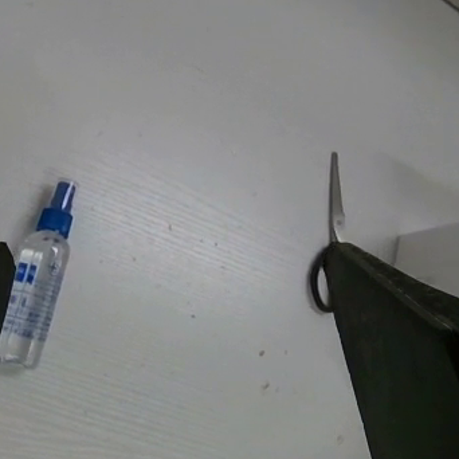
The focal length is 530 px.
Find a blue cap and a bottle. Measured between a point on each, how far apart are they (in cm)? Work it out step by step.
Blue cap: pixel (55, 218), depth ≈ 36.3 cm
Bottle: pixel (43, 254), depth ≈ 36.0 cm
Offset across the image ≈ 2.6 cm
Depth offset = 36.3 − 36.0 = 0.3 cm
Total distance = √(offset across the image² + depth offset²) = √(2.6² + 0.3²) = 2.6 cm
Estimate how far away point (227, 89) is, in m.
0.479
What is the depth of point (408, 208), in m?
0.551
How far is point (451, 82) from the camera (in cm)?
63.1
